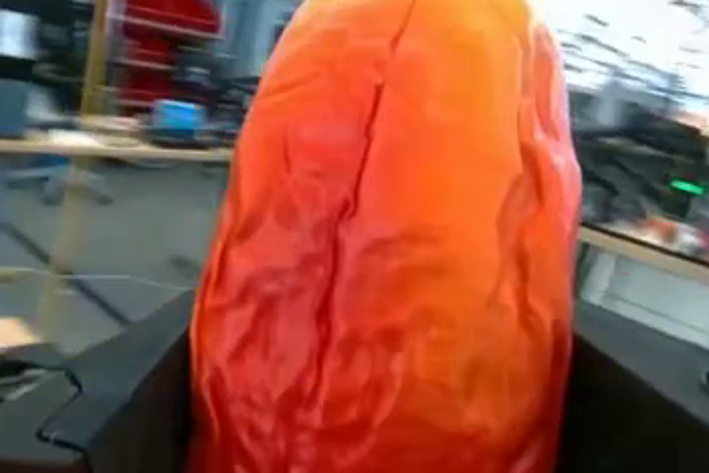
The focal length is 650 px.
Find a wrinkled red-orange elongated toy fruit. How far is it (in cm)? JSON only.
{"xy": [382, 310], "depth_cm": 7.6}
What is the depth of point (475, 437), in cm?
7.3
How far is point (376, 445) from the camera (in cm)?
7.3
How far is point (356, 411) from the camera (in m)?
0.07
